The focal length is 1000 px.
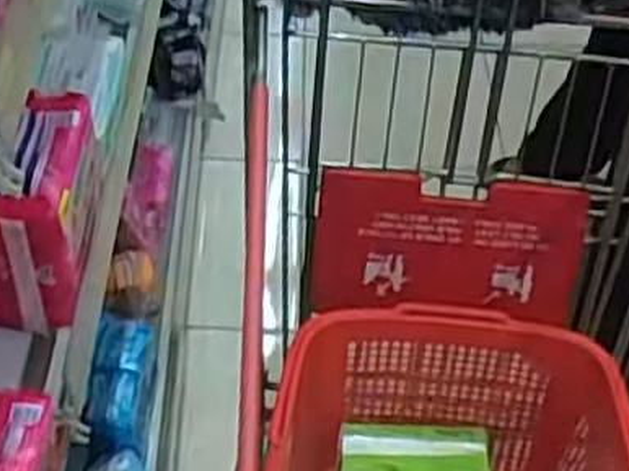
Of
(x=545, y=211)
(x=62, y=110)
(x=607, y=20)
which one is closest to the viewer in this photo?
(x=607, y=20)

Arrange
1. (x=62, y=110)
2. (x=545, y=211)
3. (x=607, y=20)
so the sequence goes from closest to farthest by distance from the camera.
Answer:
(x=607, y=20) → (x=545, y=211) → (x=62, y=110)

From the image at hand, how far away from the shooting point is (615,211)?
3.138 feet

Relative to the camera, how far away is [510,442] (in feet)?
3.679

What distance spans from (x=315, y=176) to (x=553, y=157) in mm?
224

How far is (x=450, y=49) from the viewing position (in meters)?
0.879

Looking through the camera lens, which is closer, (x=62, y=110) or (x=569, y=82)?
(x=569, y=82)

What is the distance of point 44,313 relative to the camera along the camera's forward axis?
1.052 meters

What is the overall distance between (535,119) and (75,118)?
47.6 cm

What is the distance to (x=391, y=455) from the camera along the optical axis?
3.165 feet

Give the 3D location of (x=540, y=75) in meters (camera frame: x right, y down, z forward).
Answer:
(0.203, -0.144, 0.888)

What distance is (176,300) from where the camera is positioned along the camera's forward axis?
1.703 metres

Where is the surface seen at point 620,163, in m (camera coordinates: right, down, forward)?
(0.287, -0.068, 0.933)

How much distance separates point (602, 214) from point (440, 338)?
0.197 metres

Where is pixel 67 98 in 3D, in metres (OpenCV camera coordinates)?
(-0.263, -0.146, 1.058)

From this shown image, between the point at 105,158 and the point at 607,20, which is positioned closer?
the point at 607,20

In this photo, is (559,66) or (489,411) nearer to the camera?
(559,66)

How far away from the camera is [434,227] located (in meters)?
0.963

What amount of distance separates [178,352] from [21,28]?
0.934m

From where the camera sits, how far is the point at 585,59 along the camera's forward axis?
0.854 metres

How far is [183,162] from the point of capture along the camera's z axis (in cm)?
201.2

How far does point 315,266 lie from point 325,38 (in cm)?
23.4

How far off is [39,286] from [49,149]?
13.9cm
